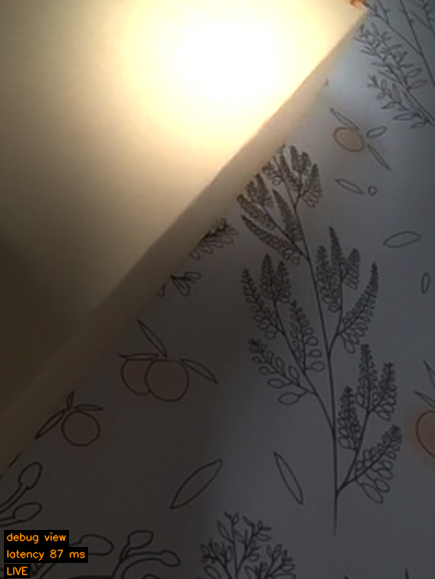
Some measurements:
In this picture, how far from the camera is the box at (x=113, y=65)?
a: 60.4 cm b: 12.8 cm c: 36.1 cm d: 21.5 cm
b
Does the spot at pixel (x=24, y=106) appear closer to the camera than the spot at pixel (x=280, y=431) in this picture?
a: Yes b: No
a
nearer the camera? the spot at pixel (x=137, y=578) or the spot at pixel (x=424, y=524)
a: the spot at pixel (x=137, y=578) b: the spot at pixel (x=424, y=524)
a
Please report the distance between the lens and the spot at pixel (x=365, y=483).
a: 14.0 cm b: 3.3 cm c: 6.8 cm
a
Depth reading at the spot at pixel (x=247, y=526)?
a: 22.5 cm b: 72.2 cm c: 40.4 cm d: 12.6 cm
d
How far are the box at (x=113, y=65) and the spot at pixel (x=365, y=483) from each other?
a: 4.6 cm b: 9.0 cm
b
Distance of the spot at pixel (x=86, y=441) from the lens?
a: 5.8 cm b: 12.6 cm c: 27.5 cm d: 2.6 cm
b
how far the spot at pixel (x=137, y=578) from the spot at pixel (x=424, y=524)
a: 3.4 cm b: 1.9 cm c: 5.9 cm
c
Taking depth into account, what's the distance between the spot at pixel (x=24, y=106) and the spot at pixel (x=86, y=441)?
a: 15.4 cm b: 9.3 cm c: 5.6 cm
c
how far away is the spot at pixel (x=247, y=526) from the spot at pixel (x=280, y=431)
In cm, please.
2.2 cm
